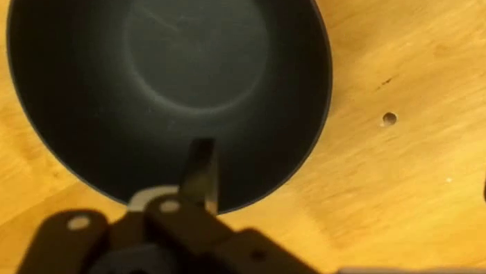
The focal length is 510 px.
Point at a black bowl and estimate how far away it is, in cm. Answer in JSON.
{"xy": [169, 44], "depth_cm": 34.0}
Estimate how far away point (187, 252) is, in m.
0.099
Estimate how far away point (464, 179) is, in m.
0.361
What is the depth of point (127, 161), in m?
0.340
